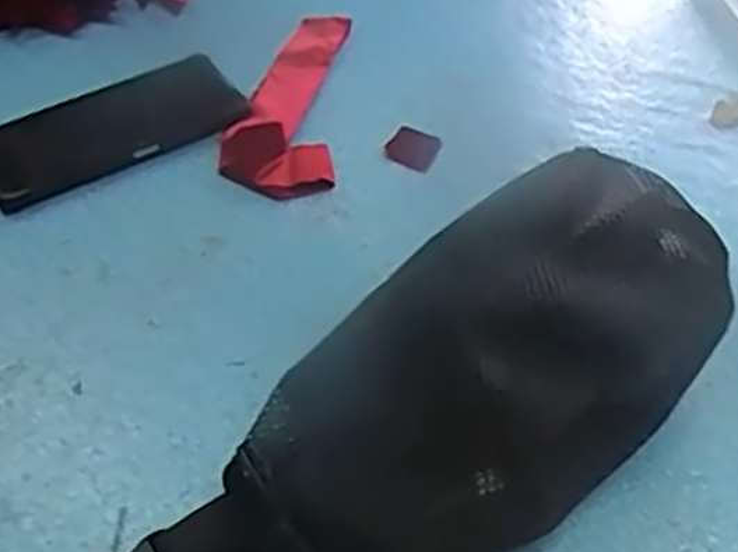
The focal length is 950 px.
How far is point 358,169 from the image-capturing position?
60.0 centimetres

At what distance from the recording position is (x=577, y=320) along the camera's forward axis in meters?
0.408

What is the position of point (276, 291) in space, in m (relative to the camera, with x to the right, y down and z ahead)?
(-0.050, 0.009, 0.532)

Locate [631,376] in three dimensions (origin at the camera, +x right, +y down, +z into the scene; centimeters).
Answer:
(11.3, 4.3, 40.0)

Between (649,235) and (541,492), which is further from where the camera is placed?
(649,235)

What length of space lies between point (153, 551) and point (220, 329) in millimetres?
133

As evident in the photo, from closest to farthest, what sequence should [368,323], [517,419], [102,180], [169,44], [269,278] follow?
[517,419] → [368,323] → [269,278] → [102,180] → [169,44]

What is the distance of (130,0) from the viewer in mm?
757

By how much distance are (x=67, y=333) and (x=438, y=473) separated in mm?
241

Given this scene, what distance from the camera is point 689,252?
0.447 meters

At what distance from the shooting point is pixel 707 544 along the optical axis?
1.331 ft

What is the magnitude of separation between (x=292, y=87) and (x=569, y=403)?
13.59 inches

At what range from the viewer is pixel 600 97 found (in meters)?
0.636

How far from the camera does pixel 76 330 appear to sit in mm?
521

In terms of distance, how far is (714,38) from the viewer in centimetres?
68.1

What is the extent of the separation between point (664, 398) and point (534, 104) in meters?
0.284

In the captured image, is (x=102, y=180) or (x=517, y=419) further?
(x=102, y=180)

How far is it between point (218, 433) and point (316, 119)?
0.250 m

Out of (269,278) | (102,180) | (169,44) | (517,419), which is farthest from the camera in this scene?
(169,44)

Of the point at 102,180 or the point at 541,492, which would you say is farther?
the point at 102,180

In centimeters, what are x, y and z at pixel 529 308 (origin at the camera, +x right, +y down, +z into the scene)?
(7.0, 1.4, 40.8)

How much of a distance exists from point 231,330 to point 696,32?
16.28 inches

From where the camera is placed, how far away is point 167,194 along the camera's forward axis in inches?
23.19
